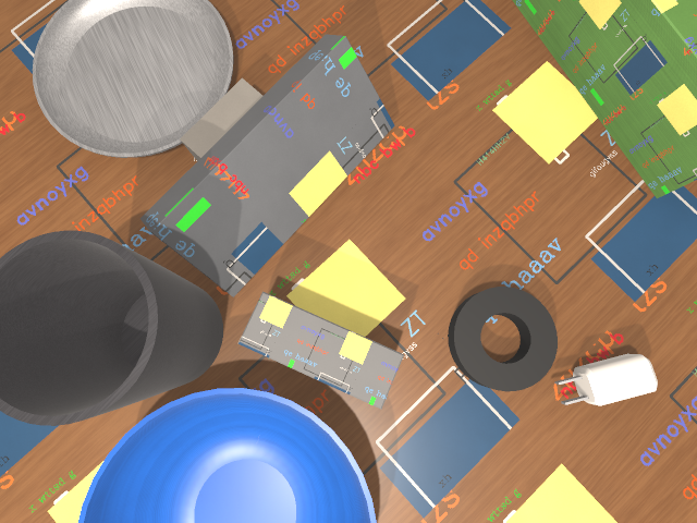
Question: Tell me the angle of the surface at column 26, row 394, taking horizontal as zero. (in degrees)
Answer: 89 deg

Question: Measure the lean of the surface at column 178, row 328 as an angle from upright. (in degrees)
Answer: 2 deg

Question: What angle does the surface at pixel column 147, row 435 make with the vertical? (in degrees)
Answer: 21 deg

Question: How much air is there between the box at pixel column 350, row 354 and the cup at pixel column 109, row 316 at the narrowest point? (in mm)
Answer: 20 millimetres

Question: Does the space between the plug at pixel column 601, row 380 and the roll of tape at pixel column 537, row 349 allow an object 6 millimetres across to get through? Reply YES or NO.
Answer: YES

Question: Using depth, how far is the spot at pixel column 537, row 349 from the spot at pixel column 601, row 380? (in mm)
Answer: 40 millimetres

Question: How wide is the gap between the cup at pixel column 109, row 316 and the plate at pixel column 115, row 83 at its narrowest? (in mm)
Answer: 85 millimetres

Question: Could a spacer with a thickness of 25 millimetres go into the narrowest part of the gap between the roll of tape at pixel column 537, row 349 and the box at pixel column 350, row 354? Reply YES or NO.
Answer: YES

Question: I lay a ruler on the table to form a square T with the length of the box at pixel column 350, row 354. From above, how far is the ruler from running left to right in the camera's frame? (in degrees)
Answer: 67 deg

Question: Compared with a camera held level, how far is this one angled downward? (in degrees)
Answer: 80 deg

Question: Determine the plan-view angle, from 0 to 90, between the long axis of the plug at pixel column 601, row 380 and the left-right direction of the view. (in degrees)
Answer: 14 deg

